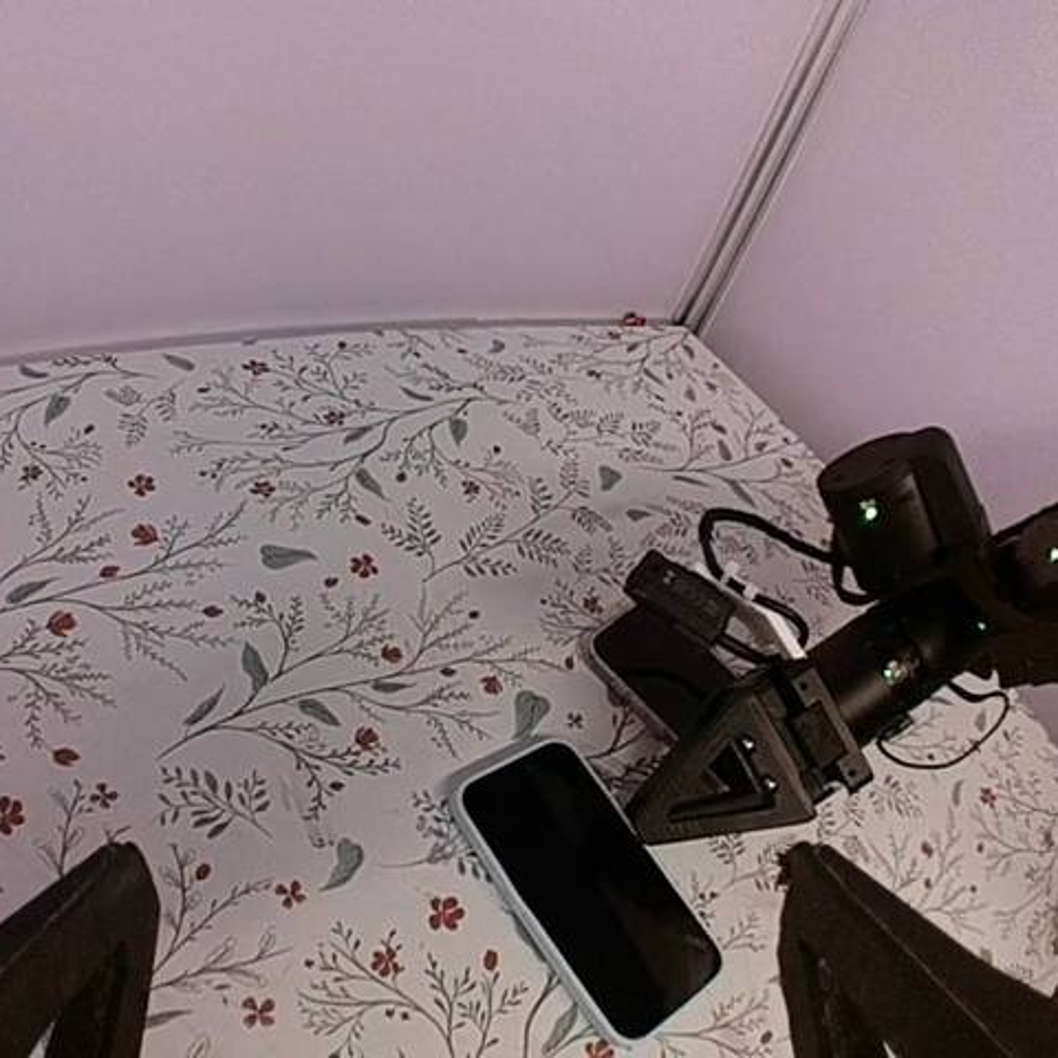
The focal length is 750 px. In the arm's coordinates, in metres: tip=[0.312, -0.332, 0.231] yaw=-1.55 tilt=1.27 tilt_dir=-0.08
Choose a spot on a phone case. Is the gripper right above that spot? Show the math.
Phone case: at (525, 748)
Going straight down, the gripper lands at: (288, 1042)
Offset right in the image ≈ 0.101 m
Offset up in the image ≈ 0.153 m
Image right, in the arm's axes = (cos(yaw), sin(yaw)) = (cos(-1.55), sin(-1.55)) = (0.021, -1.000)
Image up, in the arm's axes = (-sin(yaw), cos(yaw)) = (1.000, 0.021)
Move = offset right * image right + offset up * image up = 0.101 * (0.021, -1.000) + 0.153 * (1.000, 0.021) = (0.155, -0.098) m
Goal = tip + move = (0.312, -0.332) + (0.155, -0.098) = (0.467, -0.430) m
Distance to move = sqrt(0.155^2 + (-0.098)^2) = 0.183 m
Lined up (within 0.02 m)? 0.183 >= 0.02, so no
